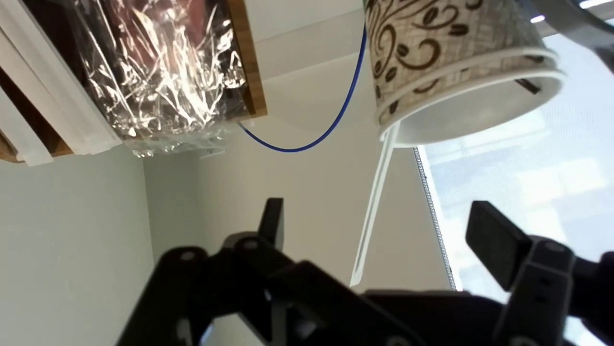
1. Is the surface at (444,127) farther from the camera than the surface at (275,245)?
yes
2. From where the camera stands, is the surface at (91,15) or the surface at (434,273) closer?
surface at (91,15)
3. Checking: how far is the surface at (300,331) from my camera right now, in mm? A rough figure will do.
102
4. Can you tell how far the surface at (524,95) is from the camera, in mm? A rough figure will do.
186
5. camera to the surface at (275,107) distance pls
Answer in mm. A rough figure will do.
838
6. How far is the surface at (300,331) away from the surface at (434,273), in mm? A rough figure will do.
679
